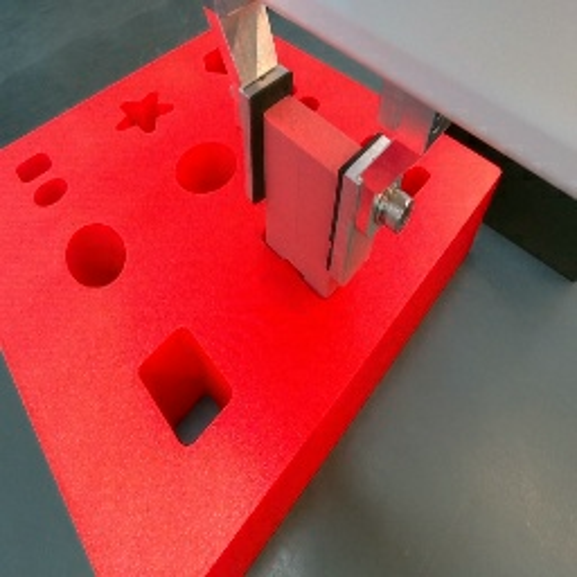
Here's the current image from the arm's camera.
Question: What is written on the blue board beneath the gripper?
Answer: The board beneath the gripper is red, not blue, and no writing is visible on it.

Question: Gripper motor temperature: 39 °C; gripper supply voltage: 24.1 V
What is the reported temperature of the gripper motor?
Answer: 39 °C

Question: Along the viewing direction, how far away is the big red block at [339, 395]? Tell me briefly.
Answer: Approximately 135 mm.

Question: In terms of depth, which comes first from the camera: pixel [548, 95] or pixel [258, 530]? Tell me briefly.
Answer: Looks like pixel [548, 95].

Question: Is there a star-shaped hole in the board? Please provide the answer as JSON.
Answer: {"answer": "yes"}

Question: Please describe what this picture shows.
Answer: A robotic gripper with metal fingers holds a rectangular block over a thick board containing cut-outs of various shapes, which rests on a grey surface.

